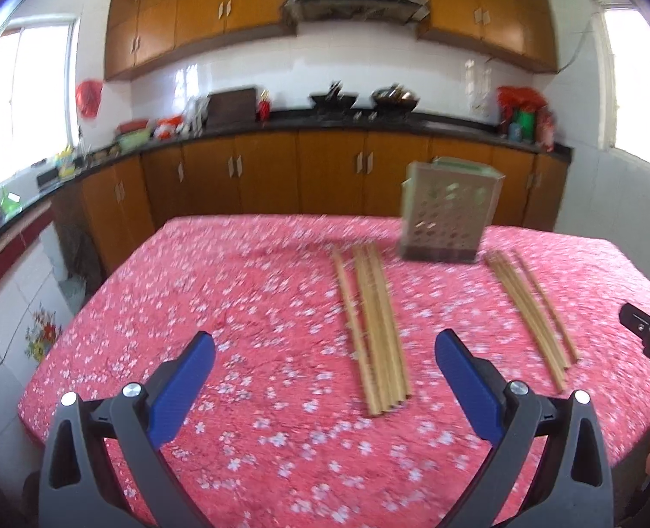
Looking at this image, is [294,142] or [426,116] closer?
[294,142]

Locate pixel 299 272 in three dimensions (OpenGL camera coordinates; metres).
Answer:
(-0.033, -0.011, -0.349)

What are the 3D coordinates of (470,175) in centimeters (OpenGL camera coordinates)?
(18.6, 11.3, -29.0)

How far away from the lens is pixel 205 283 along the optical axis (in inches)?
12.81

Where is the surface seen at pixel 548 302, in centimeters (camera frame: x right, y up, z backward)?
(31.5, -5.5, -27.2)

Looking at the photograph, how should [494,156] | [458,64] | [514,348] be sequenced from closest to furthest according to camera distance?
[514,348]
[494,156]
[458,64]

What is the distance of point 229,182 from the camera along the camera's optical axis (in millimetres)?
1500

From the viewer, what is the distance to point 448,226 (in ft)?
1.110

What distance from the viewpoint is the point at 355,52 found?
1.464 m

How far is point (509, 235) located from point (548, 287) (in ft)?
0.578

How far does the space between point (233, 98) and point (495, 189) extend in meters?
1.999

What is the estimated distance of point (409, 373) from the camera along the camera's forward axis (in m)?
0.215

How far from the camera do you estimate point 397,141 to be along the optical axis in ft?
4.313

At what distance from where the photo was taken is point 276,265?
1.189 ft

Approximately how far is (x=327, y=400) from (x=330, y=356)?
0.157ft

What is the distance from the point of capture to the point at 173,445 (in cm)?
14.6

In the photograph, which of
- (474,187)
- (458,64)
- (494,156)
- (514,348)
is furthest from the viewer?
(458,64)

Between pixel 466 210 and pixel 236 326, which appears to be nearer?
pixel 236 326

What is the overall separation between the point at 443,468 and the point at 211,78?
241.7cm

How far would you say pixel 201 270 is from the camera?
0.349 meters

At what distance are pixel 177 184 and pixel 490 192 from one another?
1771 millimetres

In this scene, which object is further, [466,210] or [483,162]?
[483,162]

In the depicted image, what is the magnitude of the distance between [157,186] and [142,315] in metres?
1.688
